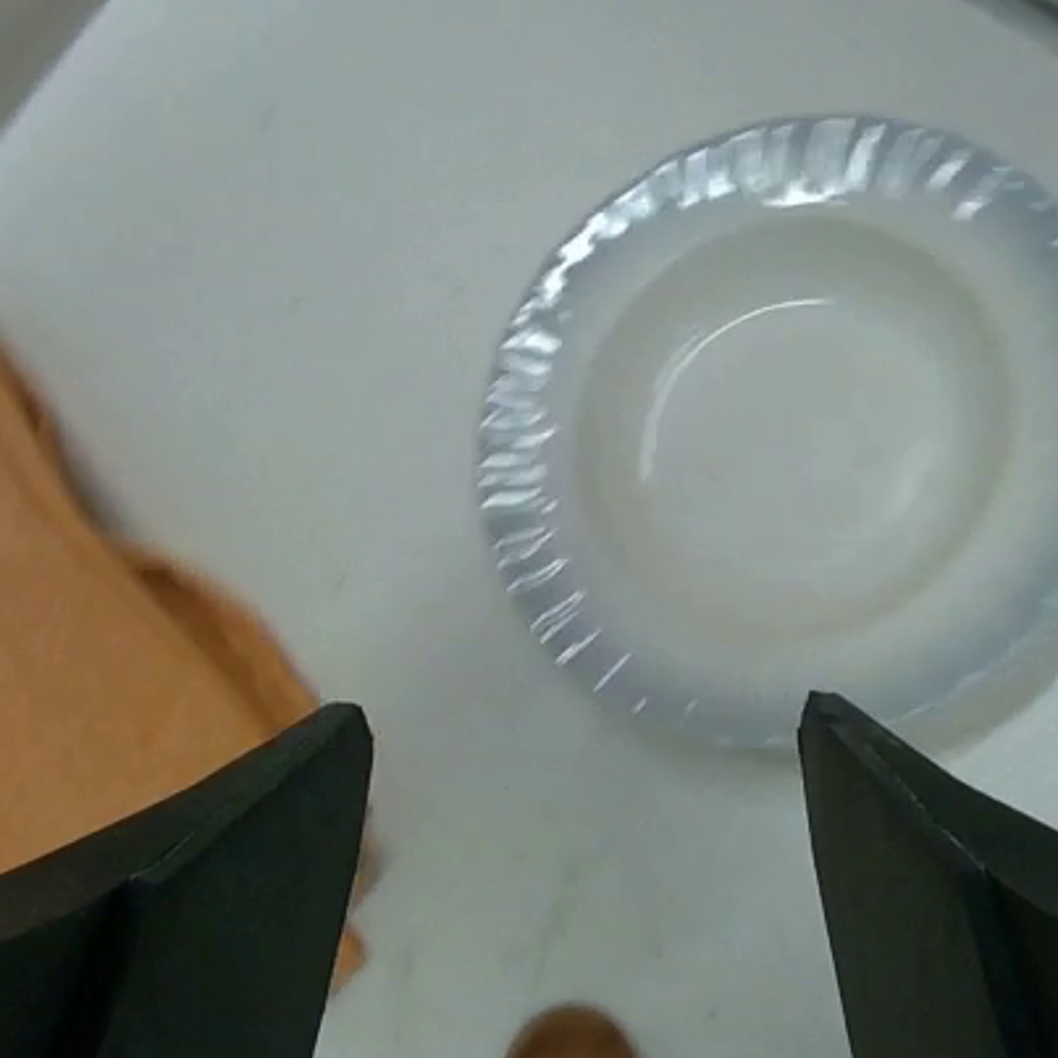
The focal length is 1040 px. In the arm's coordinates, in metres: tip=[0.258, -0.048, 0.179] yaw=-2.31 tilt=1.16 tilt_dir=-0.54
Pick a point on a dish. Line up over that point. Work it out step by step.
Dish: pixel (807, 423)
Going straight down, the gripper lands at: (841, 778)
Error right in the picture ≈ -0.004 m
Error up in the picture ≈ 0.108 m
Picture right, in the arm's axes = (cos(yaw), sin(yaw)) = (cos(-2.31), sin(-2.31)) = (-0.674, -0.739)
Picture up, in the arm's axes = (-sin(yaw), cos(yaw)) = (0.739, -0.674)
Move = error right * picture right + error up * picture up = -0.004 * (-0.674, -0.739) + 0.108 * (0.739, -0.674) = (0.083, -0.070) m
Goal = tip + move = (0.258, -0.048) + (0.083, -0.070) = (0.341, -0.118) m
Length of the move = sqrt(0.083^2 + (-0.070)^2) = 0.109 m
Already lined up (within 0.02 m)? 0.109 >= 0.02, so no
